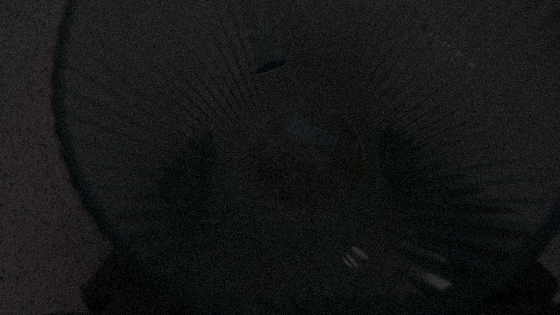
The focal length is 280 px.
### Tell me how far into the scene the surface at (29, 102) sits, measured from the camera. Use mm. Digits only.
201

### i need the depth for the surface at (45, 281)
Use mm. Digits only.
171

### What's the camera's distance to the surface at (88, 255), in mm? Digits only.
168

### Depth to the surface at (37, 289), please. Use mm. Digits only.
171

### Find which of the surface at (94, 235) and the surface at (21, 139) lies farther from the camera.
surface at (21, 139)

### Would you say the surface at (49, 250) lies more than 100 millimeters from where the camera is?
yep

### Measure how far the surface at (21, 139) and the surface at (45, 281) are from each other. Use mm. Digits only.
100

